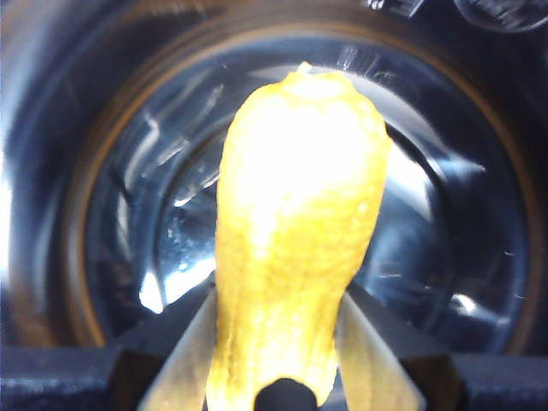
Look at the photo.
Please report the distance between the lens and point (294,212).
95 mm.
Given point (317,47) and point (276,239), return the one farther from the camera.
Point (317,47).
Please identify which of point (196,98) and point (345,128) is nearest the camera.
Point (345,128).
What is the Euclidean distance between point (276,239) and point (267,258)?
6 mm.
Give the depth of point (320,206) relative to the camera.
94 mm.
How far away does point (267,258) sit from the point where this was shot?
98 mm.
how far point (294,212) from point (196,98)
79 mm.
